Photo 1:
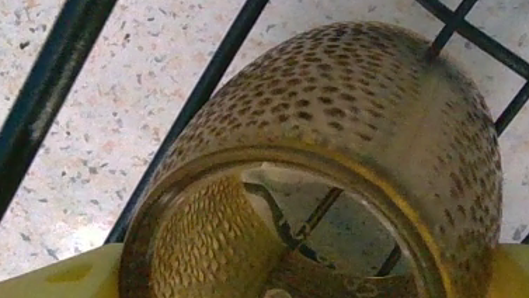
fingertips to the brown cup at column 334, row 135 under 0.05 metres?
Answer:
yes
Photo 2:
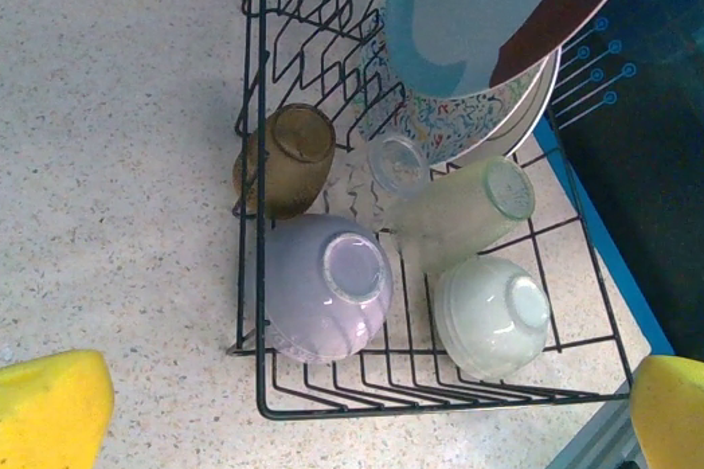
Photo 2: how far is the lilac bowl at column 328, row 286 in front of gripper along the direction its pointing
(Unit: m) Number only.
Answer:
0.215
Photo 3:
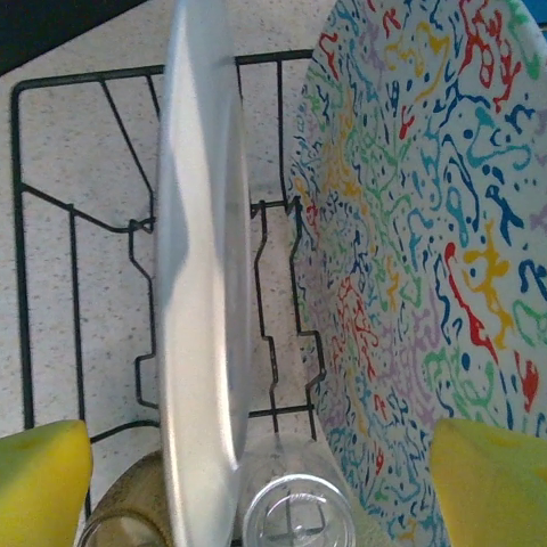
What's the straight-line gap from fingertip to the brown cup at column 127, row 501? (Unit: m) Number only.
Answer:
0.165
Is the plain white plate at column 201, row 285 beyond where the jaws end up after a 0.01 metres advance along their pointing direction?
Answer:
yes
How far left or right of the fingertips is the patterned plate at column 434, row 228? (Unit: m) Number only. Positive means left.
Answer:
-0.064
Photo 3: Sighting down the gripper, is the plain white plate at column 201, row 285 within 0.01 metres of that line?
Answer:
no
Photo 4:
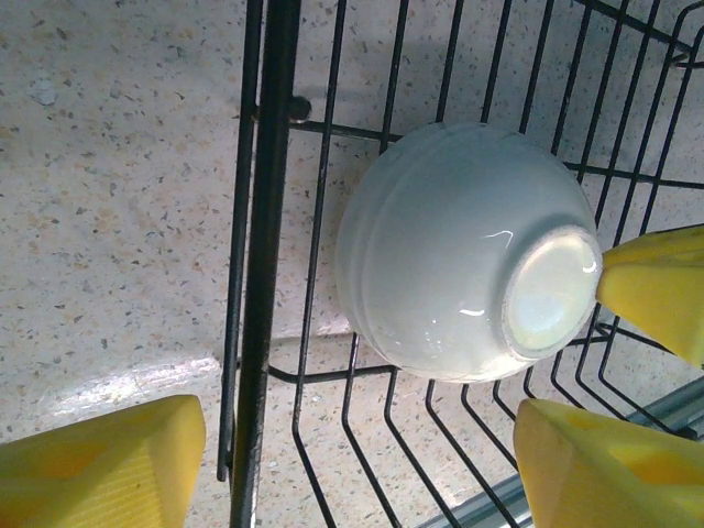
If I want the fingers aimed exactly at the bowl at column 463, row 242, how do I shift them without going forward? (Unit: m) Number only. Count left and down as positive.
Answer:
-0.033, -0.017
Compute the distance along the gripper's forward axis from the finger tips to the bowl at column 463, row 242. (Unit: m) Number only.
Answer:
0.058
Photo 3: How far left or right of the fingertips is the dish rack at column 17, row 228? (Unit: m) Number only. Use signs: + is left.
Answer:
0.124
